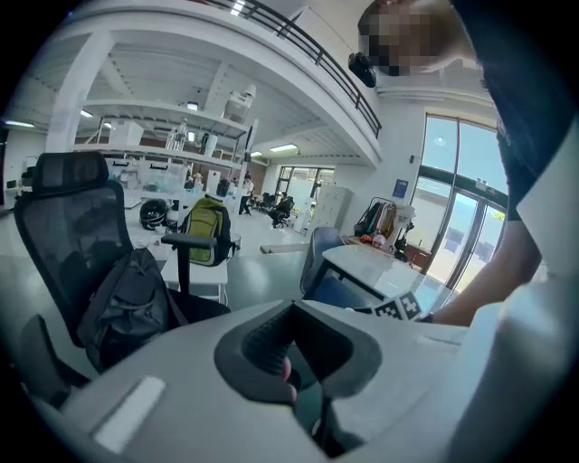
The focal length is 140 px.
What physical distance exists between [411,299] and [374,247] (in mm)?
2538

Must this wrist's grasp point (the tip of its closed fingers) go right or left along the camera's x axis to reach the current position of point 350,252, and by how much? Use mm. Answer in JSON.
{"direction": "right", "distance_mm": 357}

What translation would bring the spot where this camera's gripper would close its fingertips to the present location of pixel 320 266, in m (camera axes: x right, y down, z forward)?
(0.144, 0.115, 0.572)

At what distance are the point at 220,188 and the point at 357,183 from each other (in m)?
3.505

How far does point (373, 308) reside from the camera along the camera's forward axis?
9.78 inches

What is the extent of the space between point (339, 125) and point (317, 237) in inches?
83.51

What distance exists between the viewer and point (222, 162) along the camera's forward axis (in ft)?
3.936

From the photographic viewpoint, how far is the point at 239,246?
1.967 m

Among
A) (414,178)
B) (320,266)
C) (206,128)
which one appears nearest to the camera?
(320,266)

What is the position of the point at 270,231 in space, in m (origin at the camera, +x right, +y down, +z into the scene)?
(-0.617, -0.074, 4.019)

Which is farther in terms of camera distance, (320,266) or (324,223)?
(324,223)

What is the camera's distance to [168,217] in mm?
1101

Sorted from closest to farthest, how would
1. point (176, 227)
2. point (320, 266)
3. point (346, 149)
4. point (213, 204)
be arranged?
point (320, 266)
point (213, 204)
point (176, 227)
point (346, 149)

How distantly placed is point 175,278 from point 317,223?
376.8 centimetres

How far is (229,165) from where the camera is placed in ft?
4.117

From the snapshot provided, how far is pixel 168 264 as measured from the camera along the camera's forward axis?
65.1 cm

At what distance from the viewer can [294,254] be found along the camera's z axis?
230.4 cm

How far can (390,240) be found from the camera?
2860 millimetres

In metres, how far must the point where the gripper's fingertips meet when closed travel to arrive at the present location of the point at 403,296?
0.255

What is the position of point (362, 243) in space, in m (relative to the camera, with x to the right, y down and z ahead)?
(1.336, 0.190, 2.394)

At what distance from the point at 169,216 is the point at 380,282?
5.705 ft

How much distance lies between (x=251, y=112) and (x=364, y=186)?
10.879 ft

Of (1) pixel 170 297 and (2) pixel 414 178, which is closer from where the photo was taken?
(1) pixel 170 297

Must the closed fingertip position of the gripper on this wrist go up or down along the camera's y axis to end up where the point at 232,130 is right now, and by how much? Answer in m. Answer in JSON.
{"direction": "up", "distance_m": 1.235}

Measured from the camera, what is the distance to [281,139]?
3.176m

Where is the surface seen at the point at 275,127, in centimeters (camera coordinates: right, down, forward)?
(-37.8, -261.9, 285.7)

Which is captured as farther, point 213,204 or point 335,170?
point 335,170
